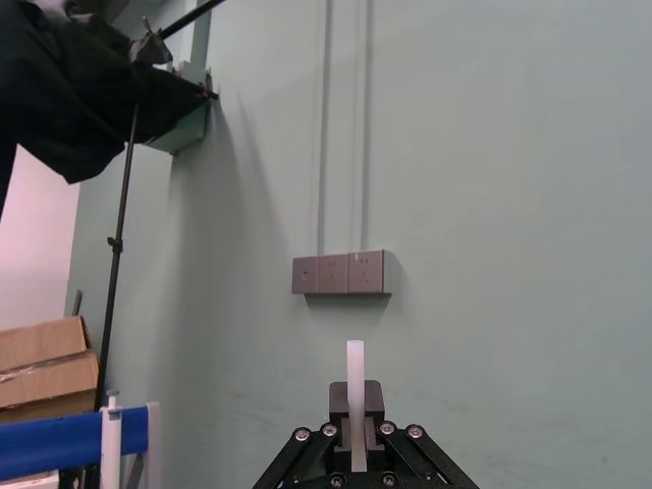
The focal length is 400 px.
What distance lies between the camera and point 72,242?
2356 mm

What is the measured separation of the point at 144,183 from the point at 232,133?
671 millimetres

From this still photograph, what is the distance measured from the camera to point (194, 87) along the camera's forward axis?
4.014ft

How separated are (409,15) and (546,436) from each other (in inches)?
33.39

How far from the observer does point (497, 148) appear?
2.289ft

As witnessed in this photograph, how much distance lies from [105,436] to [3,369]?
1.246m

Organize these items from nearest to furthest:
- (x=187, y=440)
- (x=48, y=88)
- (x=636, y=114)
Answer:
(x=636, y=114) → (x=48, y=88) → (x=187, y=440)

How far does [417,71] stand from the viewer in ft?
2.735

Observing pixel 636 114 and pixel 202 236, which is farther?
pixel 202 236

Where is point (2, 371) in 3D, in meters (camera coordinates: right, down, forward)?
(-1.205, 0.443, 1.463)

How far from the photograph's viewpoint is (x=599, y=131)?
0.595 meters

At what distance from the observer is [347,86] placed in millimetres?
964

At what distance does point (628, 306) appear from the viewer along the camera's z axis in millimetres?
545

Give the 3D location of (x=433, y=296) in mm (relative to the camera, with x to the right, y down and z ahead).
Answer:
(191, 85, 741)

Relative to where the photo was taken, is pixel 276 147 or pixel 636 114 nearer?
pixel 636 114

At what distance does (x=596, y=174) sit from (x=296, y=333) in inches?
26.98

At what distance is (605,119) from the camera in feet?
1.944

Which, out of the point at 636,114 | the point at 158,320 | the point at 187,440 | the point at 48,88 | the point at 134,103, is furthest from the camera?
the point at 158,320

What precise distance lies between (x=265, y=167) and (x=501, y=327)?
77.2 cm

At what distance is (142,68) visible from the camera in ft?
3.531

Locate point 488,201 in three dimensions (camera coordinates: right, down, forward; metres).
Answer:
(0.276, -0.087, 0.696)

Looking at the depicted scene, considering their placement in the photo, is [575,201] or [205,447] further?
[205,447]

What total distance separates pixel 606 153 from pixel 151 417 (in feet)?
2.708
